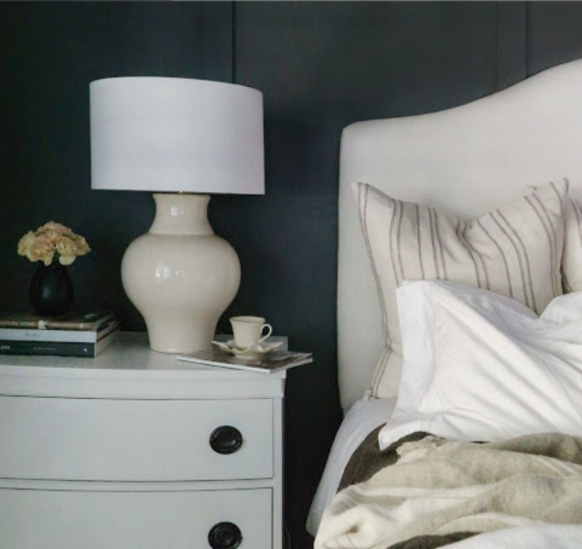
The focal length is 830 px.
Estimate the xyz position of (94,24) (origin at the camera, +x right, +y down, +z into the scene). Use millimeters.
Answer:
(-534, -681, 2260)

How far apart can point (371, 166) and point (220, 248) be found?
1.50 ft

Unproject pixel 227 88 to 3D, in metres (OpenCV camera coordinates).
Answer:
(-0.14, -0.41, 1.84)

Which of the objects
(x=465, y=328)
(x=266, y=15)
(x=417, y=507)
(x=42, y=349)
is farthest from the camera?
(x=266, y=15)

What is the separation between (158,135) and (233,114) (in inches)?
6.9

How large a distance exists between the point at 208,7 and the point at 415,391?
4.02 feet

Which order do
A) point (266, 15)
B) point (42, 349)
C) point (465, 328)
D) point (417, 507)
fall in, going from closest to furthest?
point (417, 507)
point (465, 328)
point (42, 349)
point (266, 15)

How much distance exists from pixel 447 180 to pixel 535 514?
3.94ft

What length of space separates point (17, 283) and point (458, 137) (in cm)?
125

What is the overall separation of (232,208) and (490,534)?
4.86ft

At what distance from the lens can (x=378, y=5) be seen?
7.40 ft

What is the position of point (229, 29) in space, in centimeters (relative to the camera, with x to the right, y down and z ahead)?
(-17, -66, 224)

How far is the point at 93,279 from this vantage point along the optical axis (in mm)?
2287

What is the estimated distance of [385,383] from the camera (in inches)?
74.9

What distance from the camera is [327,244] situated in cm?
227

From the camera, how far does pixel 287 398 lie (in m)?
2.29

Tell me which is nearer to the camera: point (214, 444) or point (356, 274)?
point (214, 444)

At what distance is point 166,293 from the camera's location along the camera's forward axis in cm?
191

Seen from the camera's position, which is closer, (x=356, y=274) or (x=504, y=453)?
(x=504, y=453)

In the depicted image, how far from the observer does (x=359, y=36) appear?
2254 mm

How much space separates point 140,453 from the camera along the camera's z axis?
177 cm

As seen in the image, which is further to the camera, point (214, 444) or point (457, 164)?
point (457, 164)

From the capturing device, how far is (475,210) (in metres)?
2.09
